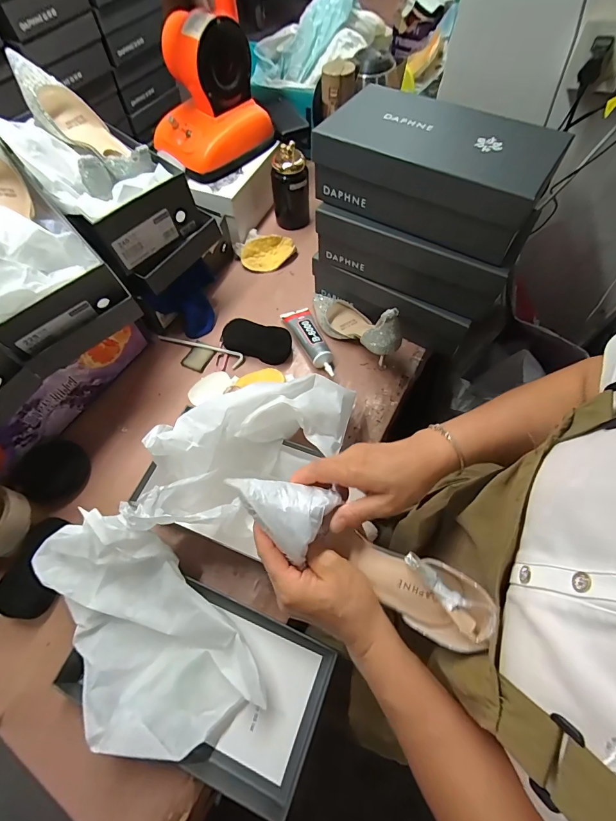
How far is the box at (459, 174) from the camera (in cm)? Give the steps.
Edges: (312, 134), (544, 193)
Real span across the line of sight ~ 33.7 cm
Apparent span = sqrt((544 - 312)**2 + (193 - 134)**2) = 239 px
Focal length ~ 370 px
Depth = focal length * real span / apparent span = 370 * 33.7 / 239 = 52.2 cm
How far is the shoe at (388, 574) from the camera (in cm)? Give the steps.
Edges: (226, 480), (496, 630)
Real span across the line of sight ~ 27.1 cm
Apparent span = sqrt((496 - 226)**2 + (630 - 480)**2) = 309 px
Depth = focal length * real span / apparent span = 370 * 27.1 / 309 = 32.4 cm
